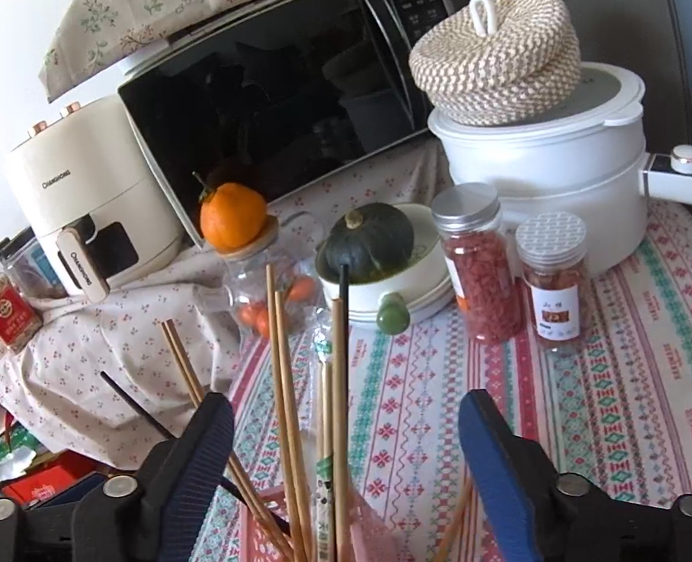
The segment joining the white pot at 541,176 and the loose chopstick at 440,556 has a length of 12 inches.
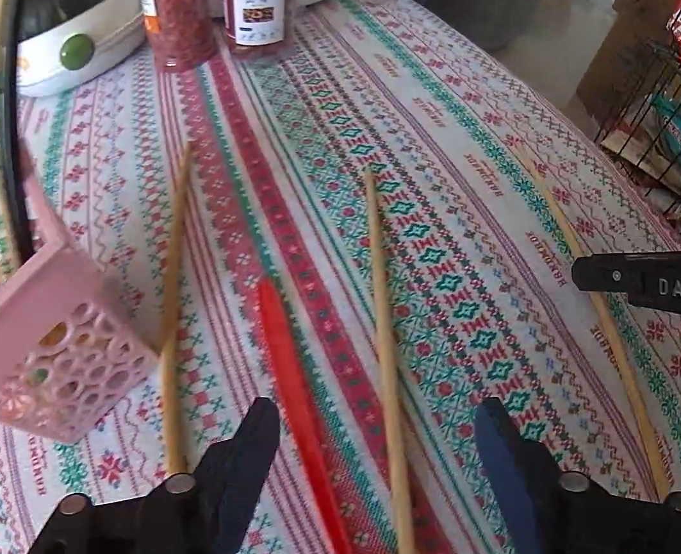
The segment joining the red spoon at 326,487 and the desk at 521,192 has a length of 8 inches.
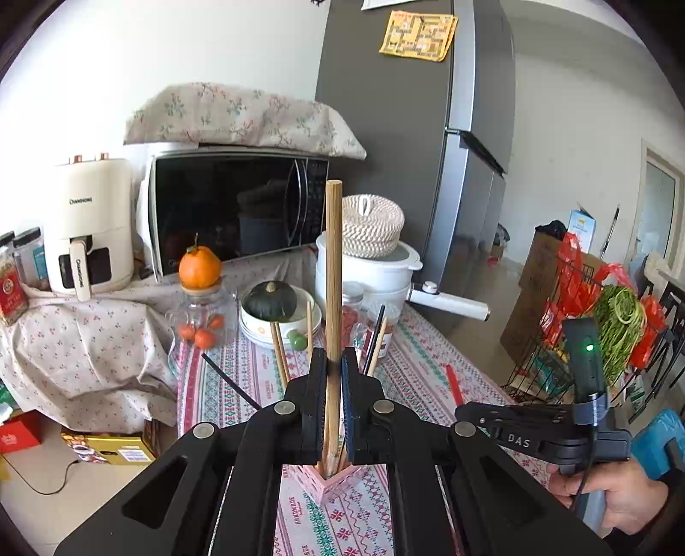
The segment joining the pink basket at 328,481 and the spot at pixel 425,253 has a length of 26 inches.
